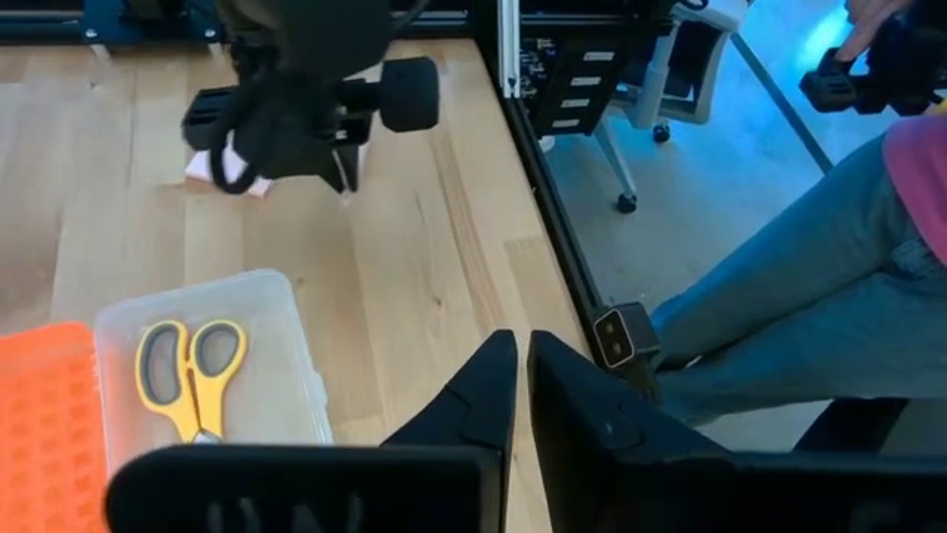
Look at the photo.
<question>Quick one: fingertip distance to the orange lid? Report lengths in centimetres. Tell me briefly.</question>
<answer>Distance from the fingertips to the orange lid: 38.6 centimetres.</answer>
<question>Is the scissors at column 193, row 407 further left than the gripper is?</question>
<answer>Yes</answer>
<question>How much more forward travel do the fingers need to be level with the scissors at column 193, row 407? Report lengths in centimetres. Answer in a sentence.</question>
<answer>Counting only the direction the gripper points, the scissors at column 193, row 407 are ahead of the jaw tips by 19.0 centimetres.</answer>
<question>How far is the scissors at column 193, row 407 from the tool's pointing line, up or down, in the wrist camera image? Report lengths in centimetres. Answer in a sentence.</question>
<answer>In the wrist view, the vertical jog that puts the tool tip in line with the scissors at column 193, row 407 is 15.3 centimetres down.</answer>
